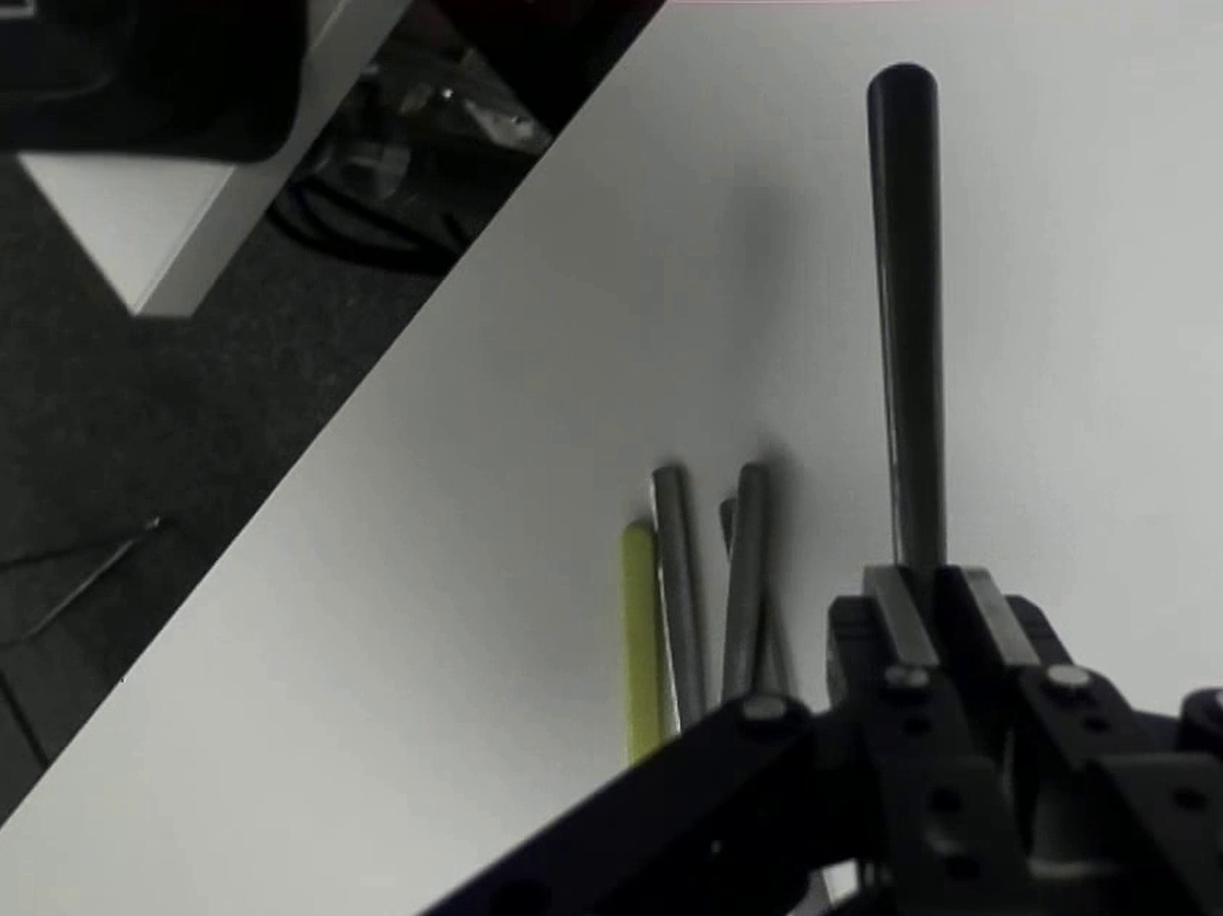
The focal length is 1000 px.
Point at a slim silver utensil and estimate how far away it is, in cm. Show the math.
Position in the image: (911, 320)
Edges: (900, 64), (922, 573)
Apparent size = √((922 - 900)² + (573 - 64)²) = 509 px
True size ≈ 8.7 cm
Depth = focal length × true size / apparent size = 1000 × 8.7 / 509 = 17.1 cm
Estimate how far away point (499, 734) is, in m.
0.367
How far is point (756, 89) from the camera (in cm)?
29.3
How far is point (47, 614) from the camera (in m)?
1.544
